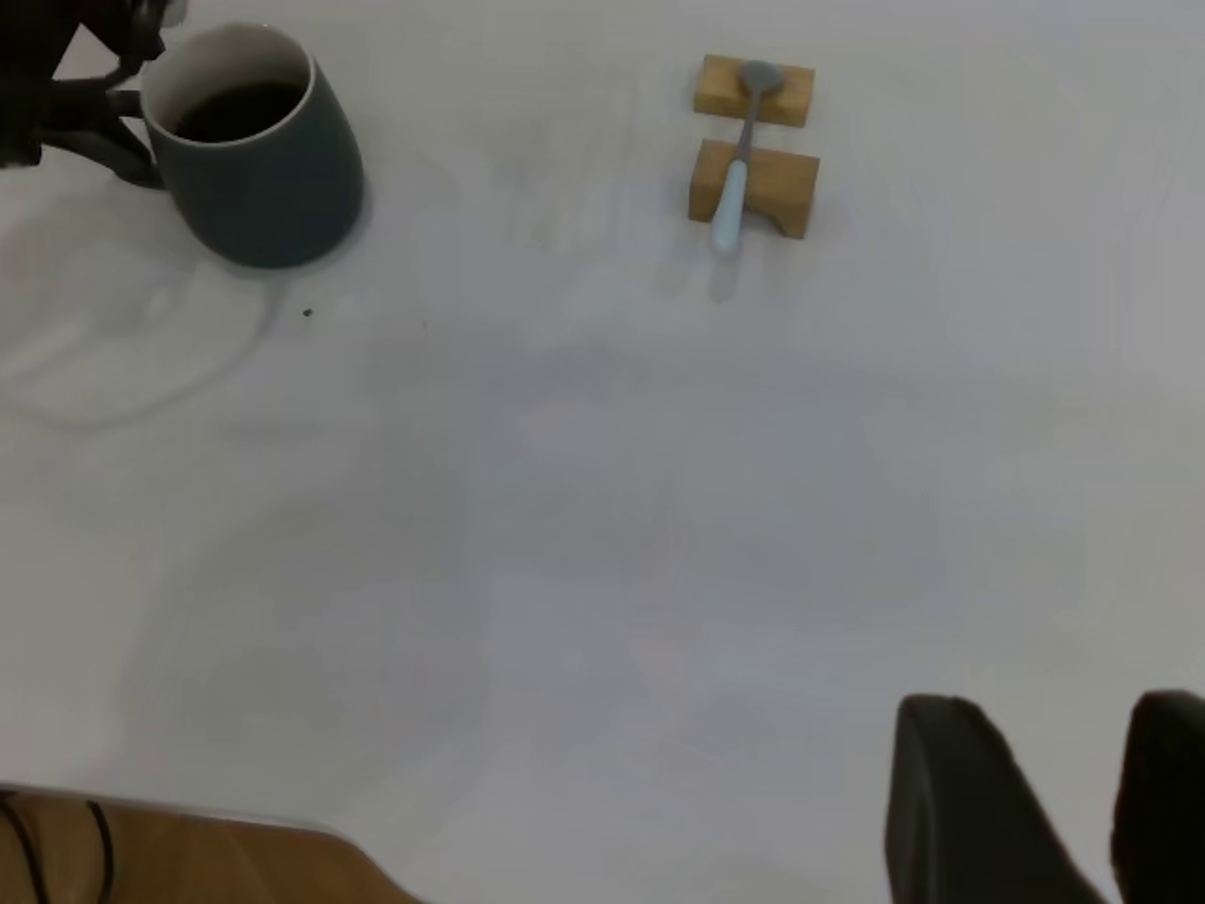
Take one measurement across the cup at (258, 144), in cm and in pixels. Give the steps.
True size ≈ 8.9 cm
Endpoints: (168, 190), (338, 105)
Size in the image = √((338 − 168)² + (190 − 105)²) = 190 px
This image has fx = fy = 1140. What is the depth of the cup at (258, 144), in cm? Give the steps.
Distance = focal length × true size ÷ size in the image = 1140 × 8.9 ÷ 190 = 53.4 cm
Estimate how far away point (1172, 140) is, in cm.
59.4
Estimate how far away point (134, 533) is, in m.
0.508
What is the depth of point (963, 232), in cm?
57.1
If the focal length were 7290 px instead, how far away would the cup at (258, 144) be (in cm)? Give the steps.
Distance = focal length × true size ÷ size in the image = 7290 × 8.9 ÷ 190 = 341.5 cm
